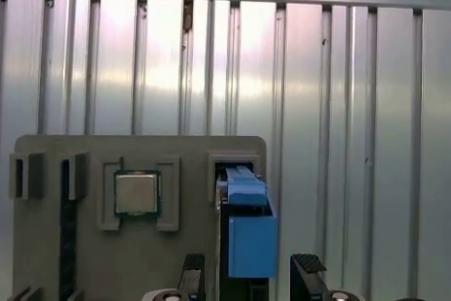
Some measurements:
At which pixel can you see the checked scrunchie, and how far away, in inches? I don't see the checked scrunchie anywhere in the frame.
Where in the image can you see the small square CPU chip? <137, 194>
